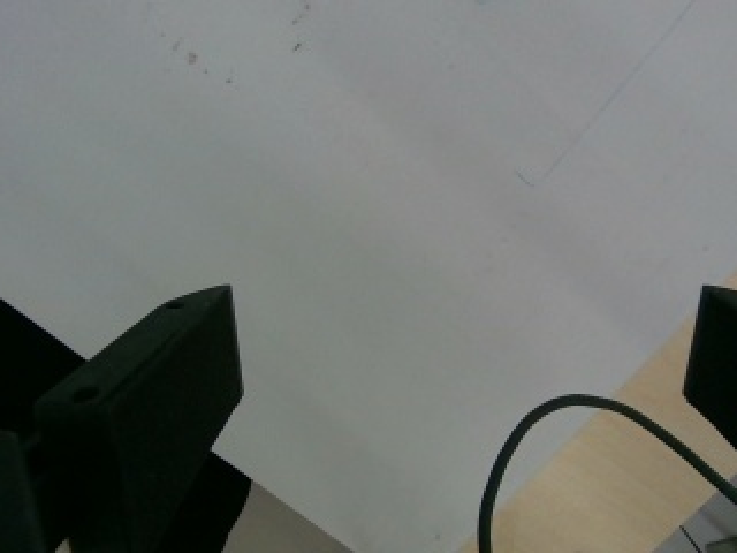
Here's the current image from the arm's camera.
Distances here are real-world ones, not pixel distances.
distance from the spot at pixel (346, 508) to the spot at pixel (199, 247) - 0.207 m
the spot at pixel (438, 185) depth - 0.310 m
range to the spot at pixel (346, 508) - 0.359 m
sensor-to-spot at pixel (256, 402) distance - 0.349 m
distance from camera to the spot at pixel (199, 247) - 0.333 m
